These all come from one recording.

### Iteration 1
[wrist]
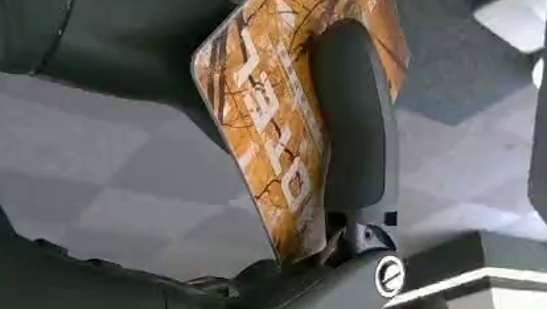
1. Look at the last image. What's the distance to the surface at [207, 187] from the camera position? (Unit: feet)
Roughly 7.7 ft from the viewpoint.
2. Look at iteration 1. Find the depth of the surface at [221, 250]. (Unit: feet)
Estimated at 10.2 ft.

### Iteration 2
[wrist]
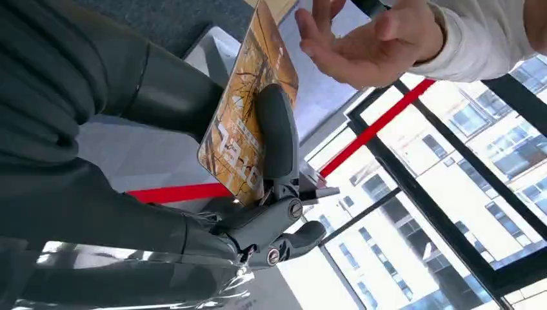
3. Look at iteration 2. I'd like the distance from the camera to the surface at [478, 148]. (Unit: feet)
Maybe 9.2 ft.
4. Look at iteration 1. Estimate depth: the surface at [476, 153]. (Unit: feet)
I'd say 7.3 ft.

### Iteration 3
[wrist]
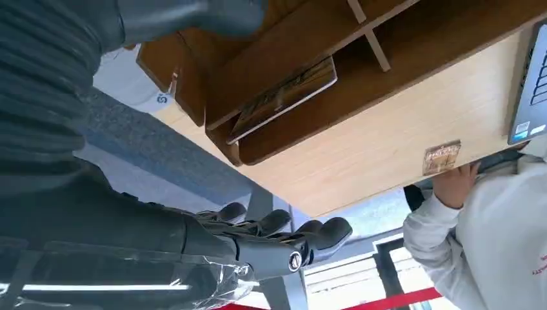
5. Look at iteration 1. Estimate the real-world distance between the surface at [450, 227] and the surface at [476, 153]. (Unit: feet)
Around 3.2 ft.
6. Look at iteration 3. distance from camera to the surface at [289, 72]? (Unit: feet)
About 0.5 ft from the camera.
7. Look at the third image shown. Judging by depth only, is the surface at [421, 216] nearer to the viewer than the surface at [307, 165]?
no
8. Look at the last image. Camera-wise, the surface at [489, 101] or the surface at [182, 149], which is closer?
That's the surface at [489, 101].
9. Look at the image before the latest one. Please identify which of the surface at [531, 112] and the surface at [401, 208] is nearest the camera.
The surface at [531, 112] is nearer the lens.
